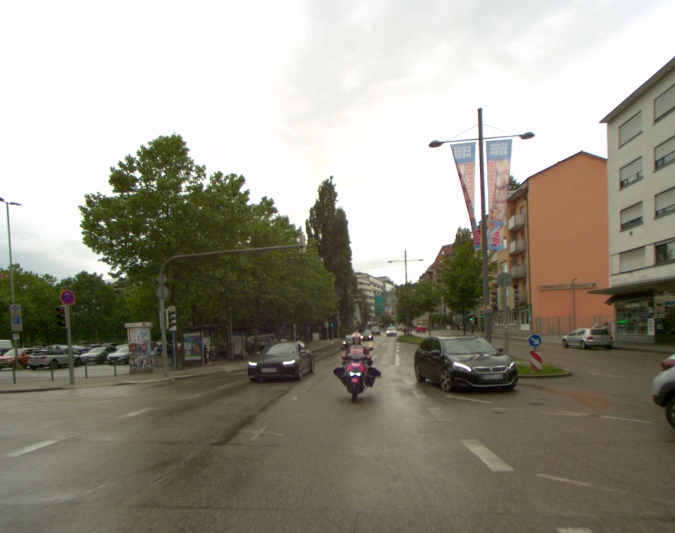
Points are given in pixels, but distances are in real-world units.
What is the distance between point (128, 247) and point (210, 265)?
485cm

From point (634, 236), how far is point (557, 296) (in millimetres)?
19305

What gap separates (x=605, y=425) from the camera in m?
7.54

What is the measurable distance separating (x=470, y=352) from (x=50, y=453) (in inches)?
420

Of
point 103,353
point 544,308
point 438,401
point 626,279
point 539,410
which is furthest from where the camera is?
point 544,308

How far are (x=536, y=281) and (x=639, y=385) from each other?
4056 cm

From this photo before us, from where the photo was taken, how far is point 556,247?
50819mm

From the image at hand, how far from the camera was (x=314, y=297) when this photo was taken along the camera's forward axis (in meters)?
48.7

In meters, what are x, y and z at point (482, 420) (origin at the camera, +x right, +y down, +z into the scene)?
(2.76, 2.97, 8.25)

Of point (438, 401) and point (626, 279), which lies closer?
point (438, 401)

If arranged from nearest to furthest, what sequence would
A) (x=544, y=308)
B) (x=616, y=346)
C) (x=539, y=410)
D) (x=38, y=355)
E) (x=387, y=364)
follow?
(x=539, y=410)
(x=387, y=364)
(x=616, y=346)
(x=38, y=355)
(x=544, y=308)

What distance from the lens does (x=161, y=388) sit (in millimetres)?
15718

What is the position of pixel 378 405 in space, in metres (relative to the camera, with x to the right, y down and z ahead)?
(0.99, 3.41, 10.48)

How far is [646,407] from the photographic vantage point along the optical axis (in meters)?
6.59

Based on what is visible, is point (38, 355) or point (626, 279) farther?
point (626, 279)

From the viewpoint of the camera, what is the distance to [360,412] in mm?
9723

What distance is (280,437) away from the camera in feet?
23.8

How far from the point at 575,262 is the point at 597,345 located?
81.3 ft

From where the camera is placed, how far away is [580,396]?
1065cm

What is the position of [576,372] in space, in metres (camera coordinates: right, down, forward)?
(8.36, 3.80, 15.59)

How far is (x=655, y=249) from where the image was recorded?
97.4 ft

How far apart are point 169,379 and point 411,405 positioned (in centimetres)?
1297

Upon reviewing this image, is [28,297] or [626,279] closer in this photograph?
[626,279]
